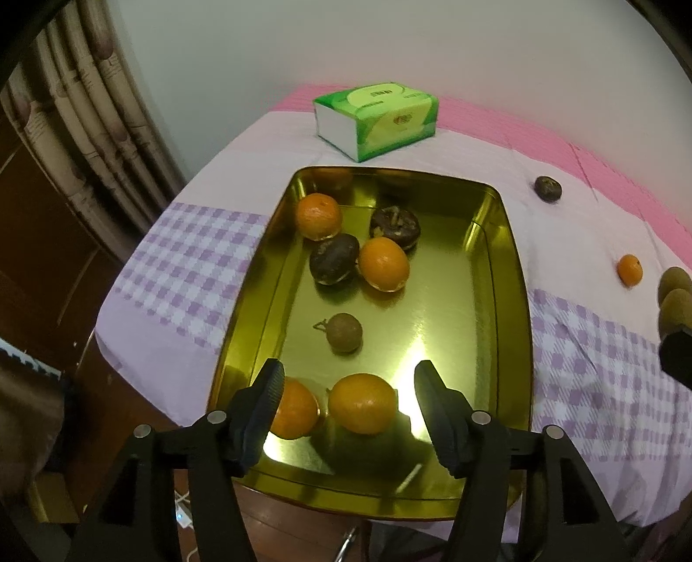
Taking depth into account, what's the distance between point [473, 224] and point [371, 149]? Give it in metres. -> About 0.145 m
Taking depth into account, what's the distance between point [347, 215] and point [439, 349]? Give it in metres. -> About 0.144 m
Taking depth into account, what's the distance between point [290, 332] and point [407, 103]? Give it in metres. -> About 0.284 m
Which is closer: point [290, 332], point [407, 103]? -> Point [290, 332]
Hey, which is nearer the camera, point [371, 149] or point [439, 349]? -> Point [439, 349]
What depth does the camera see point [473, 224] at? Give it in metres. -> About 0.234 m
If you measured from the camera, how much farther would point [347, 215] be than point [500, 234]? Give it in metres. -> About 0.058 m
